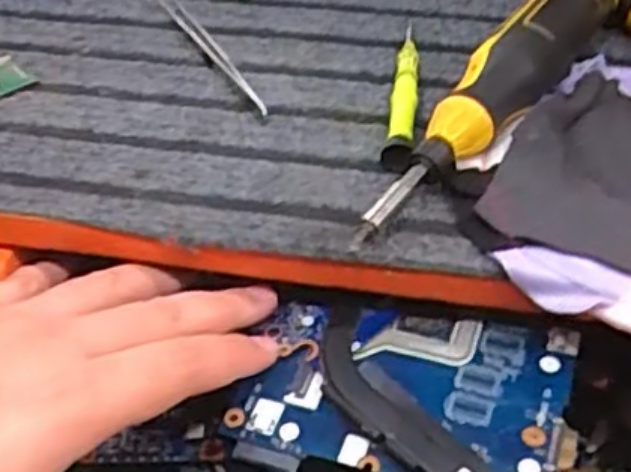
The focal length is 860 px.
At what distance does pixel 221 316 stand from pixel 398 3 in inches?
9.57

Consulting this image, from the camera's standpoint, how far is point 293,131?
1.297ft

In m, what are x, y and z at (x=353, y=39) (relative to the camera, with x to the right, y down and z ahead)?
(0.021, -0.106, 0.463)

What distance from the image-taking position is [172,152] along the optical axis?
384mm

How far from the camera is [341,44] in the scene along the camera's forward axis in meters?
0.458

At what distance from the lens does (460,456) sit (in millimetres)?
304

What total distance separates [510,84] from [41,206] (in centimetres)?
21.1

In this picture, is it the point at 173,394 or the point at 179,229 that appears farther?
the point at 179,229

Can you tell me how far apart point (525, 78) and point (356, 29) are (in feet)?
0.378

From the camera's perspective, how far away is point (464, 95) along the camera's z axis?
1.206ft

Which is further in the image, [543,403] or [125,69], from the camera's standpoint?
[125,69]

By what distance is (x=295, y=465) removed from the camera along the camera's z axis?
32.1 centimetres

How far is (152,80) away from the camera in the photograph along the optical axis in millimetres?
427

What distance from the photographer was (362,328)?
0.355 m

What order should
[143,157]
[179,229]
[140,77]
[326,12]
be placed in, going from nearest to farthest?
[179,229], [143,157], [140,77], [326,12]

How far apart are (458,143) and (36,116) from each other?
198mm

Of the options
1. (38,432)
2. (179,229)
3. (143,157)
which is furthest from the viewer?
(143,157)

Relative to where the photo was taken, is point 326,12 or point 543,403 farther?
point 326,12

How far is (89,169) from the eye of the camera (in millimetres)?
375

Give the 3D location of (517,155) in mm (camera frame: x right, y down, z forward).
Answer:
(84, -34, 364)

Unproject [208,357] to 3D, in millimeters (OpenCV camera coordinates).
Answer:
(-39, 44, 315)

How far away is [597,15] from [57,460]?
1.082 ft

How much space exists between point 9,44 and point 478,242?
28.0cm
